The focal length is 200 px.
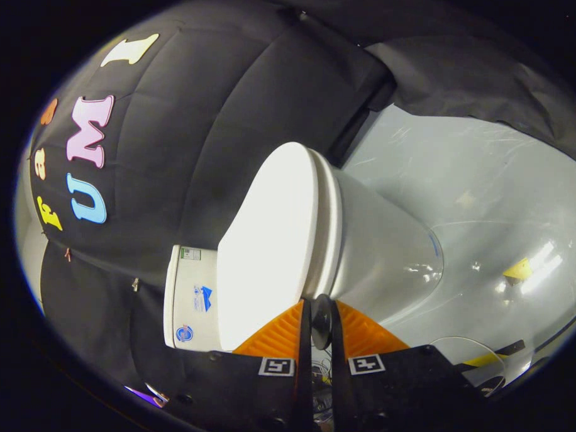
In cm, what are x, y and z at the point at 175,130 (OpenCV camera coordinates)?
(-44.2, -36.2, 60.9)

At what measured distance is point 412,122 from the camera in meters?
0.545

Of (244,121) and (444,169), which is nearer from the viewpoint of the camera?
(444,169)

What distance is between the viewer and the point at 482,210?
30.1cm

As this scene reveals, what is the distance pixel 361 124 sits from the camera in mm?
799

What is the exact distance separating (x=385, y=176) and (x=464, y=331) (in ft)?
1.946

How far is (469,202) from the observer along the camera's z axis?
13.28 inches

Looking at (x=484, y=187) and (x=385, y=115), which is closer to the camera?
(x=484, y=187)

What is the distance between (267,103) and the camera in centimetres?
63.2

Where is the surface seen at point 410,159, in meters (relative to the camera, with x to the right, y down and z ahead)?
(0.381, -0.210, 0.534)

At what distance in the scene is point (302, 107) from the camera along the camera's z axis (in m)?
0.674

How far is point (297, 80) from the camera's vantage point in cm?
58.0

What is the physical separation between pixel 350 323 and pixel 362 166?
740 mm

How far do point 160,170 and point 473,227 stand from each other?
42.44 inches

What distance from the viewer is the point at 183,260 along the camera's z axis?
547 millimetres

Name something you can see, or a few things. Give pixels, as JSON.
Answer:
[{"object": "toilet lid", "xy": [271, 250]}, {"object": "bowl", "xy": [388, 250]}]

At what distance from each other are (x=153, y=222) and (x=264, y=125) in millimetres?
779

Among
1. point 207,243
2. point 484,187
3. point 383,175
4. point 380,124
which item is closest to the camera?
point 484,187
